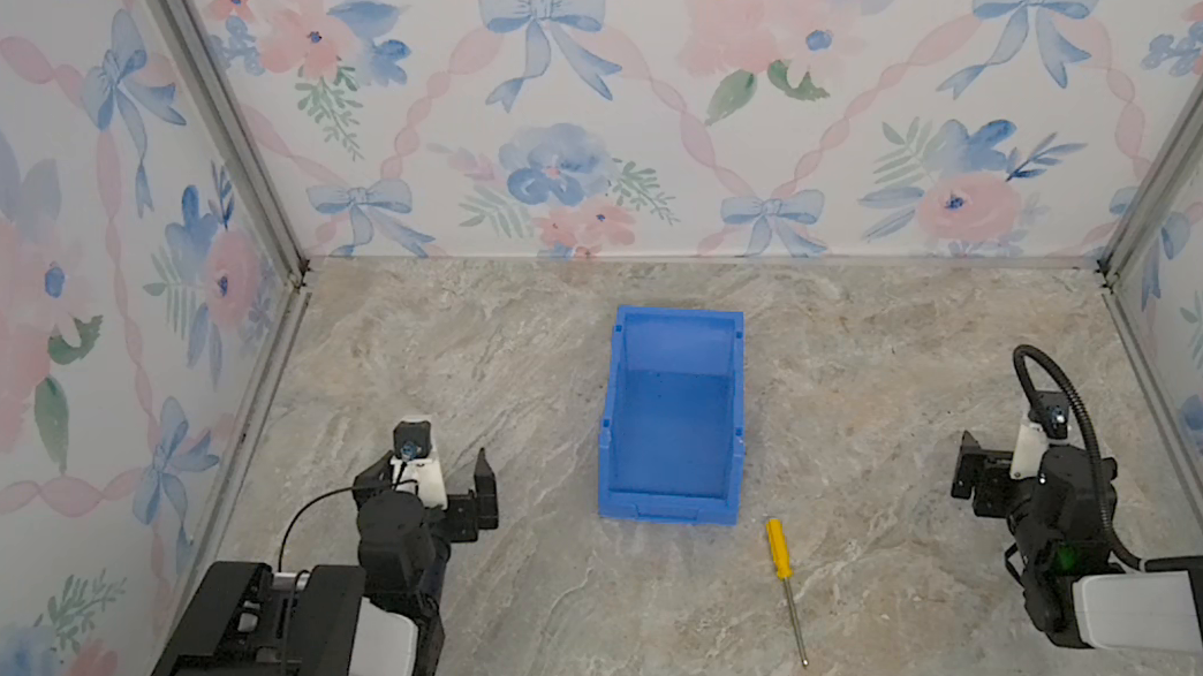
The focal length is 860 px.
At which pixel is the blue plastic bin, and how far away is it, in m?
(675, 415), 1.072 m
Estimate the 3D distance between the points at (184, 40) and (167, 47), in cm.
2.1
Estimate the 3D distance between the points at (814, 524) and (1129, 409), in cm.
43.9
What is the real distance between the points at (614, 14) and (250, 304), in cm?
62.9
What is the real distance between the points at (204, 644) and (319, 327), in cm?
72.6
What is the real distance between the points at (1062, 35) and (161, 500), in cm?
114.4
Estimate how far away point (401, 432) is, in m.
0.799
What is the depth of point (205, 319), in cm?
105.2
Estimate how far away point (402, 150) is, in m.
1.116
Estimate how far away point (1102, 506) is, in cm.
69.4
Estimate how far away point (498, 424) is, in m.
1.055
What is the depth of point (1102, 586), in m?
0.666
